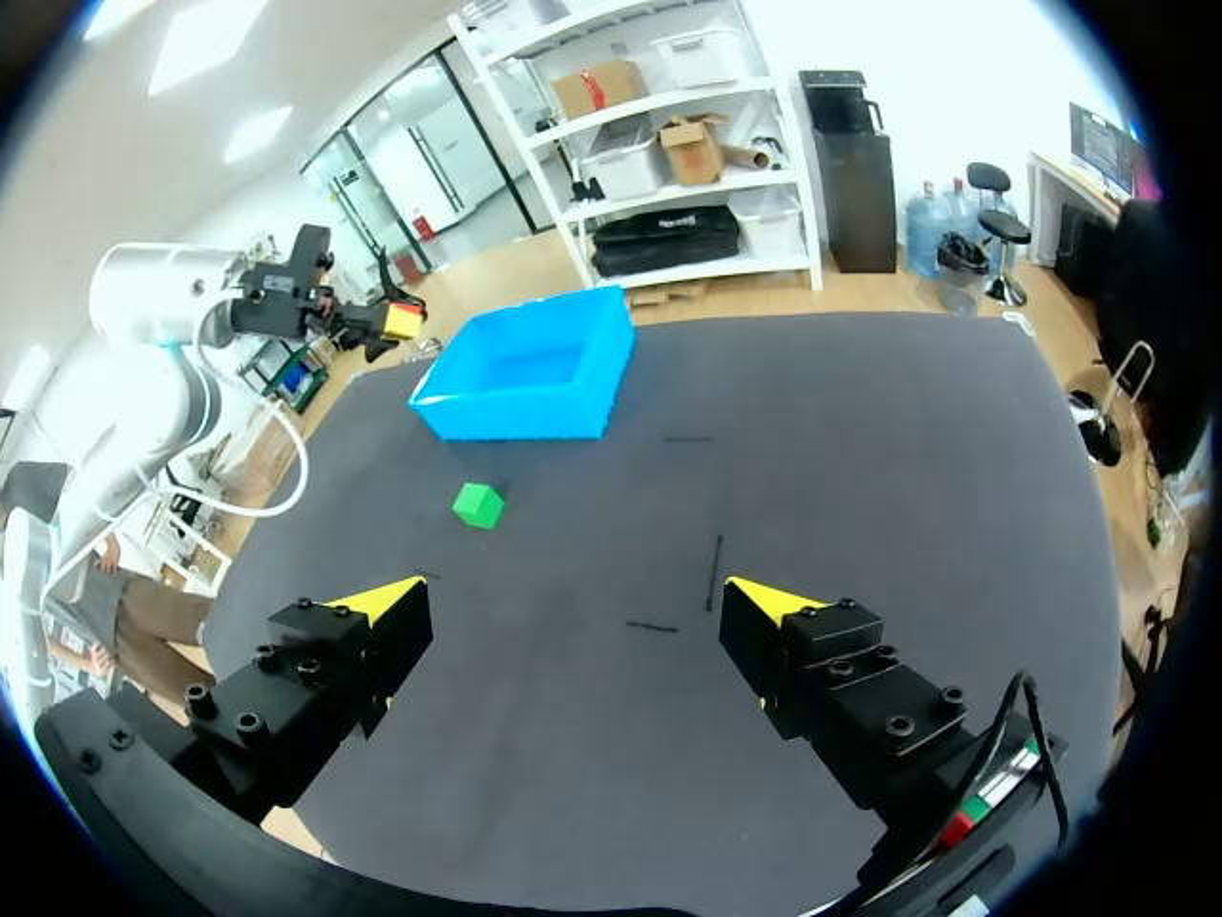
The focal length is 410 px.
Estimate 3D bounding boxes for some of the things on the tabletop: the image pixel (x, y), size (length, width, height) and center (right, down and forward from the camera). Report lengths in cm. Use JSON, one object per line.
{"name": "green cube", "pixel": [478, 505], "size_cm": [3.6, 3.5, 2.7], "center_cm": [-11.8, 4.8, 35.9]}

